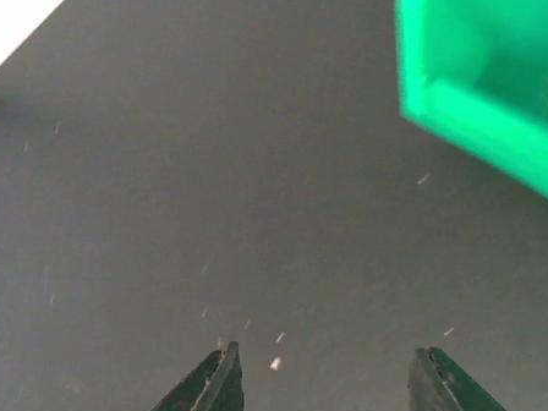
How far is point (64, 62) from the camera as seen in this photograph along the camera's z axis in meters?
0.62

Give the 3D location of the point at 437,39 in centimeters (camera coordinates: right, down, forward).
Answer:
(7.3, -7.4, 20.8)

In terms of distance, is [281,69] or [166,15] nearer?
[281,69]

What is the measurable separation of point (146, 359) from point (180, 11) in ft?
1.03

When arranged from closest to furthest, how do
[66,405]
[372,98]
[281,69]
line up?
[372,98] → [281,69] → [66,405]

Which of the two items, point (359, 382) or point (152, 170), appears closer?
point (359, 382)

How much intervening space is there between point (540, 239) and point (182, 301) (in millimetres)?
270

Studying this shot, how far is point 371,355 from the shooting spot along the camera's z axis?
0.27 meters

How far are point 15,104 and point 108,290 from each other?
0.39 m

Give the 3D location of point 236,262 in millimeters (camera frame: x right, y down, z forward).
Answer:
(-27, 42, 354)

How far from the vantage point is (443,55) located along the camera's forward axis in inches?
8.54

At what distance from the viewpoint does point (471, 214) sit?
24.1 centimetres

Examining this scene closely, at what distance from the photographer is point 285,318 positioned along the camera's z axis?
315 mm

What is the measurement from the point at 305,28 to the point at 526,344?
0.25m

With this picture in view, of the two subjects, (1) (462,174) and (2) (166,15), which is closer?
(1) (462,174)

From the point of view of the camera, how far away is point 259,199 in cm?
34.7

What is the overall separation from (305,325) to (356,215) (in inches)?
3.06

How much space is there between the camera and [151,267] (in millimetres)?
425

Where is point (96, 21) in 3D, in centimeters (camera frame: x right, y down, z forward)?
(-20.8, -21.6, 57.6)

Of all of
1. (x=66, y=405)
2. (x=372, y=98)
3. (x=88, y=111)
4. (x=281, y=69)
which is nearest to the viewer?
(x=372, y=98)

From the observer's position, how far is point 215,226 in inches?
14.74

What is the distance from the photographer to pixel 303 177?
32.2 centimetres

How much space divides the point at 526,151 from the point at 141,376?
35.1 cm
